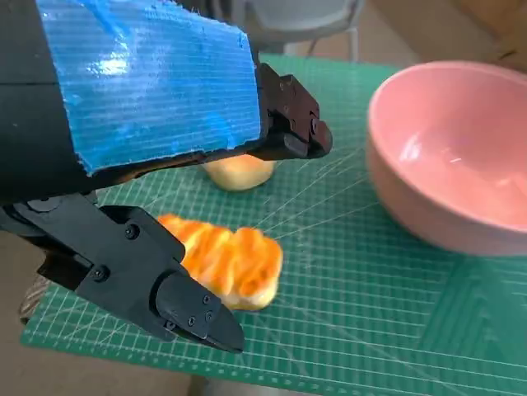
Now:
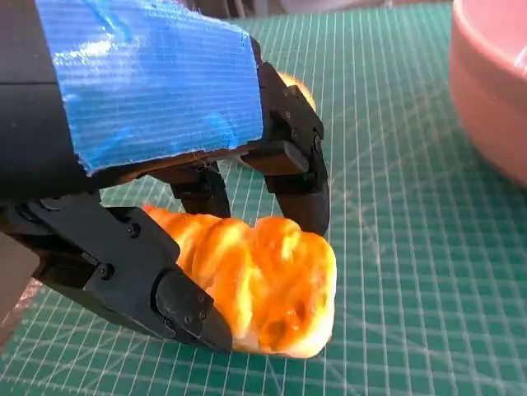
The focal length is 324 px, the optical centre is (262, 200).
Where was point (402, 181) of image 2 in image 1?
[332, 211]
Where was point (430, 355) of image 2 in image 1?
[332, 327]
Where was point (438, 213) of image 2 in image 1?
[352, 236]
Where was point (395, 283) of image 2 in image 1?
[317, 281]
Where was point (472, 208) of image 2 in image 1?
[373, 235]
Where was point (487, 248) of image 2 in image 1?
[378, 263]
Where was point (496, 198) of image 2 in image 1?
[390, 229]
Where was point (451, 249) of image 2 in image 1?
[356, 262]
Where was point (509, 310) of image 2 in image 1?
[382, 302]
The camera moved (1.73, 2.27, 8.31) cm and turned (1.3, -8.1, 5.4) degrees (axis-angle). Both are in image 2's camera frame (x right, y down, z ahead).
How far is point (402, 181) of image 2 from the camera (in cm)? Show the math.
In image 1: (332, 211)
Lens distortion: small
Corrected for the turn = (332, 211) rotated by (-1.3, 8.1, -5.4) degrees = (383, 210)
Parallax in y = 210 - 181 = 29 px
Pixels from centre = 210 - 200 = 10 px
Depth = (focal length * move down - pixels from centre * move ahead) / parallax = (324 * 2.27 - 10 * 8.31) / 29 = (735.48 - 83.1) / 29 = 652.38 / 29 = 22.5 cm
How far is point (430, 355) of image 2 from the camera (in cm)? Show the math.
In image 1: (332, 327)
Lens distortion: small
Corrected for the turn = (332, 327) rotated by (-1.3, 8.1, -5.4) degrees = (396, 332)
Parallax in x = 396 - 430 = -34 px
Pixels from centre = 396 - 262 = 134 px
Depth = (focal length * move right - pixels from centre * move ahead) / parallax = (324 * 1.73 - 134 * 8.31) / (-34) = (560.52 - 1113.54) / (-34) = -553.02 / (-34) = 16.3 cm
